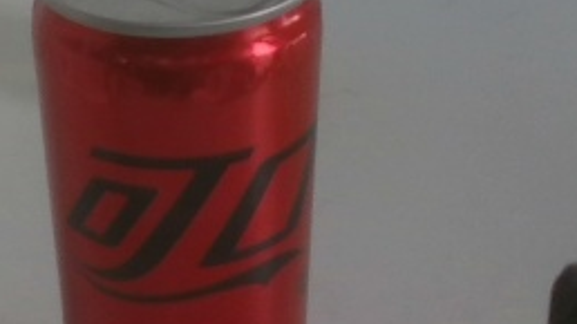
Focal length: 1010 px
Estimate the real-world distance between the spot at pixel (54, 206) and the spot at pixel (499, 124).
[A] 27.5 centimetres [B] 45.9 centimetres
A
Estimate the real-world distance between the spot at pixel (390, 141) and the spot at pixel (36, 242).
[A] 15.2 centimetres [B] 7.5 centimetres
A
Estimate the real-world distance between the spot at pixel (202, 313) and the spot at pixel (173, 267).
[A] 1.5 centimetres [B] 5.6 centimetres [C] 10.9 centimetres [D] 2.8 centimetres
A
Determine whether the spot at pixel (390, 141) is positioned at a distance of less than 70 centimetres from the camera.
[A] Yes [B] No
A
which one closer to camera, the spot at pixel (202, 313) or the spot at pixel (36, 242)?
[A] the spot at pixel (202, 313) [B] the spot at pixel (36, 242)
A
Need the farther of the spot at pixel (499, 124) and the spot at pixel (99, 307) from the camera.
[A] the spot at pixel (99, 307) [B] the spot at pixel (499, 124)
B
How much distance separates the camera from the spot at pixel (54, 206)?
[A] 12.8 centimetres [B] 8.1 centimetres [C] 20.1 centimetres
C
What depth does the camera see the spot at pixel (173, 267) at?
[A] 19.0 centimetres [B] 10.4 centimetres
A
